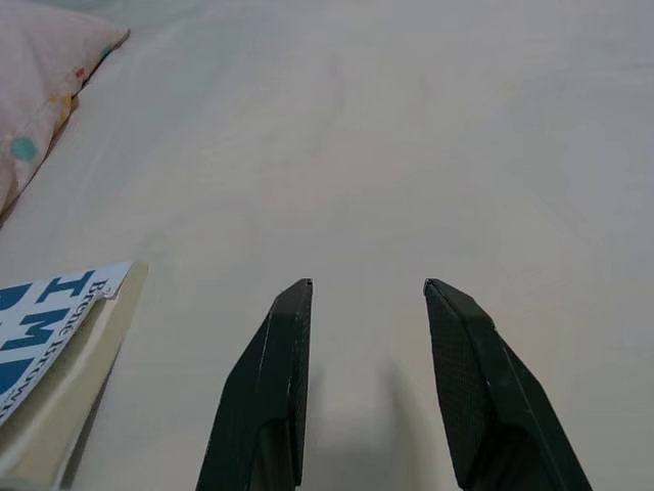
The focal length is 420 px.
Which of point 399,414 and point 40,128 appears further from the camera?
point 40,128

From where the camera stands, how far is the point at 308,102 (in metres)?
0.358

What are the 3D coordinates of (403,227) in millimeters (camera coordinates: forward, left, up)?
(240, -45, 8)

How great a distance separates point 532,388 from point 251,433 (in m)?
0.048

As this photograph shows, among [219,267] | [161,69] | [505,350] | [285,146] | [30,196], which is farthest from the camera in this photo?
[161,69]

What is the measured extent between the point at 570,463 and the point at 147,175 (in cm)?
37.0

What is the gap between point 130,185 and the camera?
36.3 cm

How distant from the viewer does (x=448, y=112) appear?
11.70 inches

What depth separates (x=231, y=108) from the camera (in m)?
0.393

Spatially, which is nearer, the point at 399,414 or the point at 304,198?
the point at 399,414

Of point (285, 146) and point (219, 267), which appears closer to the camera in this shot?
point (219, 267)

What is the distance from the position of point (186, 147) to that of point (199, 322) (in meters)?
0.193

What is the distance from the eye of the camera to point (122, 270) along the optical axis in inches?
11.32

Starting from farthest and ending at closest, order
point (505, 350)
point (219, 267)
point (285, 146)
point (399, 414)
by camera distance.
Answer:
1. point (285, 146)
2. point (219, 267)
3. point (399, 414)
4. point (505, 350)

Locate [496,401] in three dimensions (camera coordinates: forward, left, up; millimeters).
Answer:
(69, -28, -26)

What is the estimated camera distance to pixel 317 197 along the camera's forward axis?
0.278m

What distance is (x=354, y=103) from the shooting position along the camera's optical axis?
0.336 m

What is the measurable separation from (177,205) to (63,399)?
0.149 metres

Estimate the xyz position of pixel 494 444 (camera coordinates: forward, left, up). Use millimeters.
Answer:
(69, -28, -34)

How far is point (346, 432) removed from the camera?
0.579ft

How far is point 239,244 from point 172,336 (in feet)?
0.226

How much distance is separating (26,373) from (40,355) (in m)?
0.012

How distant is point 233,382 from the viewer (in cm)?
7.2
